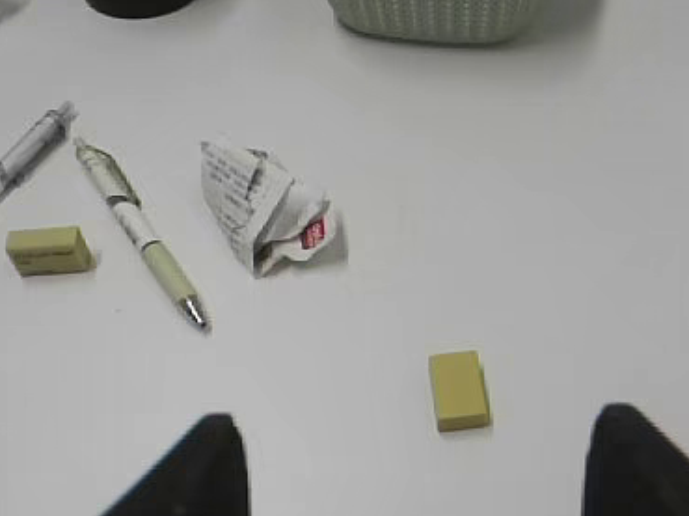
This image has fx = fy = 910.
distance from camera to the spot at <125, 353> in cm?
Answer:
41.5 centimeters.
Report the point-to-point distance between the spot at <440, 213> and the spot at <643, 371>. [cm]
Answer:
12.8 centimeters.
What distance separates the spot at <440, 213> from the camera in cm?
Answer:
45.1 centimeters.
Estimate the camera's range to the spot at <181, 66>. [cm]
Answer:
54.2 centimeters.
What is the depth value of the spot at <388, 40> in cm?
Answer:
54.4 centimeters.
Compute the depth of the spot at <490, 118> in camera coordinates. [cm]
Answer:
49.3 centimeters.
